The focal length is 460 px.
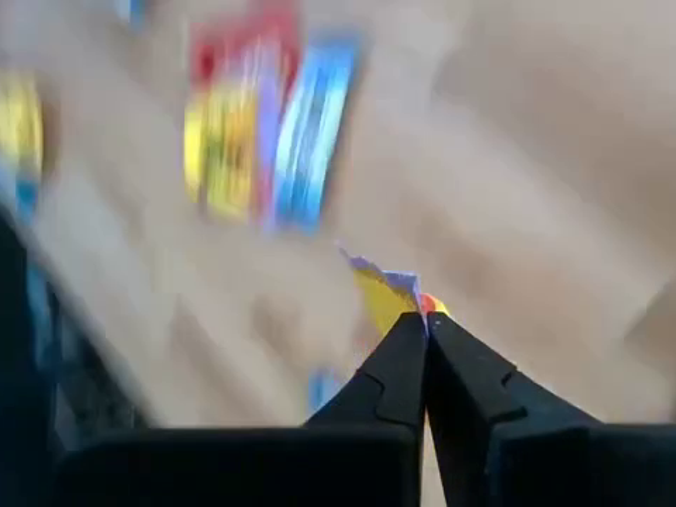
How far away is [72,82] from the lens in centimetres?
41.1

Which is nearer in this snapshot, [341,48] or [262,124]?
[341,48]

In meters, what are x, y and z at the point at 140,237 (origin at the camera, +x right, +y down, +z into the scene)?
(-0.153, -0.013, 0.373)

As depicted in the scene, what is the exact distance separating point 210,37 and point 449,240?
207 millimetres

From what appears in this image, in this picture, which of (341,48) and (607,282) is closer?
(607,282)

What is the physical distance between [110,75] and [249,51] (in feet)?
0.527

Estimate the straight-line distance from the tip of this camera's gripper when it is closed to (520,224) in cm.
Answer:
12.2

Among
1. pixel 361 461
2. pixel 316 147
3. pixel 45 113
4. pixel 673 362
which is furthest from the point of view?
pixel 45 113

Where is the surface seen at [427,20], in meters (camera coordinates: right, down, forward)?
(0.045, -0.117, 0.225)

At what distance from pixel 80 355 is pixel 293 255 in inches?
10.38

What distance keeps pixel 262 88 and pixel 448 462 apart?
9.75 inches

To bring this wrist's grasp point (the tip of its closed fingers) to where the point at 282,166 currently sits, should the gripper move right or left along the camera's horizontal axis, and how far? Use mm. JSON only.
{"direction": "left", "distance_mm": 53}

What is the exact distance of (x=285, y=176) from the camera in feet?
0.866

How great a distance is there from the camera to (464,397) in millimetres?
69

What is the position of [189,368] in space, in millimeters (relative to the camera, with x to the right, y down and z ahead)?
(-109, 85, 351)

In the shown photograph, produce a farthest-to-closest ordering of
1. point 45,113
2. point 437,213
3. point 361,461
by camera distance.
point 45,113
point 437,213
point 361,461

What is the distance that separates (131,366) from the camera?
39.3 cm

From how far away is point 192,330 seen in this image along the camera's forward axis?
1.136ft

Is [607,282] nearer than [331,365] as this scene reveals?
Yes

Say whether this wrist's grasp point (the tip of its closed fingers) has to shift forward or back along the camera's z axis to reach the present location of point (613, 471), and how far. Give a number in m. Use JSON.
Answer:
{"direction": "back", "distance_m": 0.075}

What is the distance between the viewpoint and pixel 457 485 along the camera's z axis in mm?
75

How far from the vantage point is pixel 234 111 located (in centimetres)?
28.6

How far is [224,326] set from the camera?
1.071 ft

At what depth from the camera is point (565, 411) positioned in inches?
2.33

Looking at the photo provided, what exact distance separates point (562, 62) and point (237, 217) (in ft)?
0.698

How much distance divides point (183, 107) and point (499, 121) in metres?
0.226

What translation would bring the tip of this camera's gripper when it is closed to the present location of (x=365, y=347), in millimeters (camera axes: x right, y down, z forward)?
(-6, 35, 154)
